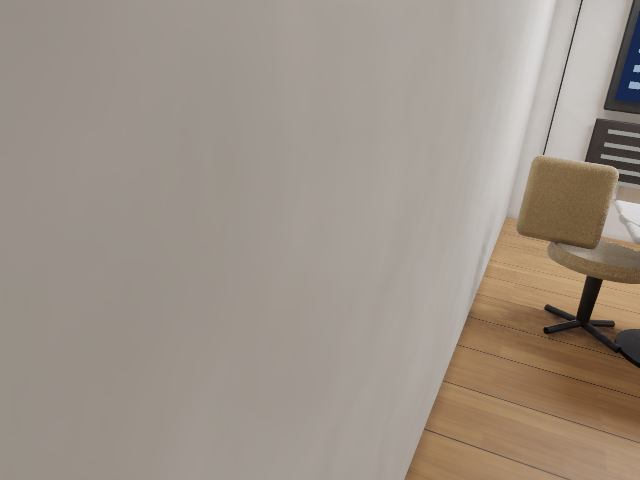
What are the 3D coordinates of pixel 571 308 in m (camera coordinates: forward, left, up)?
(3.419, -1.597, -0.435)

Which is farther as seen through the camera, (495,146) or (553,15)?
(553,15)

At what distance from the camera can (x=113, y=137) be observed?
23.0 cm

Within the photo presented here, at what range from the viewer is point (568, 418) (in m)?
2.26

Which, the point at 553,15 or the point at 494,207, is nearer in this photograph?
the point at 494,207

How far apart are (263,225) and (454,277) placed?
1.53 meters

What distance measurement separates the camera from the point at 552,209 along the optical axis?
2.97m

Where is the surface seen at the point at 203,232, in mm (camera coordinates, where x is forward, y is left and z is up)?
(312, 68, 4)

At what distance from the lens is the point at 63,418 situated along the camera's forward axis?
24.0 cm

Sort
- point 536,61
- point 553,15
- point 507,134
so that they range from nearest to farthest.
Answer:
point 507,134 < point 536,61 < point 553,15

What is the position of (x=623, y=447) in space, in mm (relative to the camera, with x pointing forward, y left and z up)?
(2116, -1193, -816)

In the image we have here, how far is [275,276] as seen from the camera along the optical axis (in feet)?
1.39

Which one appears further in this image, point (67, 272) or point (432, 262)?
point (432, 262)

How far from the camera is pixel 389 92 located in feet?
1.97

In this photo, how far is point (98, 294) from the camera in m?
0.24

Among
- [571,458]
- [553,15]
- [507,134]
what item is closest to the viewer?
[571,458]

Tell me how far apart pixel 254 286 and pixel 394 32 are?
331mm

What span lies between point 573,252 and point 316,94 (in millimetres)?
2807

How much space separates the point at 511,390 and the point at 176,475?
233.4cm

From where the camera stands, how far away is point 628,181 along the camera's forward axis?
4.99 meters

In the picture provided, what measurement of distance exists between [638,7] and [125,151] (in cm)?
557.4

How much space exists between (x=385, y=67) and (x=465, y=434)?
1.84 m

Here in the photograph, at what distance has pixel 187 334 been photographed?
321mm
